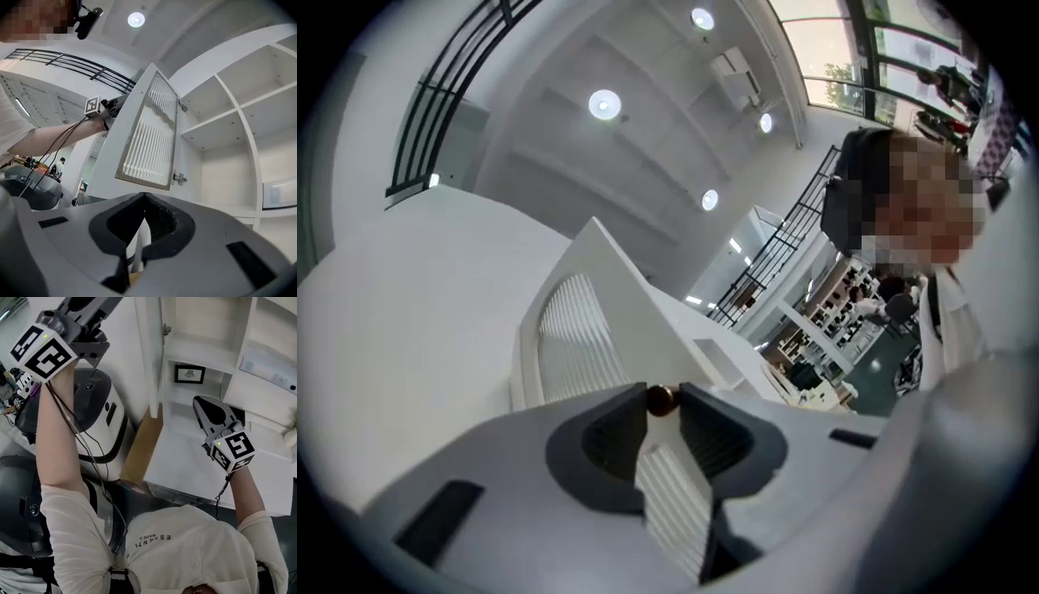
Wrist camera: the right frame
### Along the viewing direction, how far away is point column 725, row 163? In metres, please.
4.859 m

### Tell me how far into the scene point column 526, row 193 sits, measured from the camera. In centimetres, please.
310.0 cm

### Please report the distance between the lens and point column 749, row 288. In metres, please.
5.222 m

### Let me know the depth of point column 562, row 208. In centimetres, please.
379.7 cm

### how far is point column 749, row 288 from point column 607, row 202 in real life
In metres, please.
4.914 m

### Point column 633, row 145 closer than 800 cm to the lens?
yes

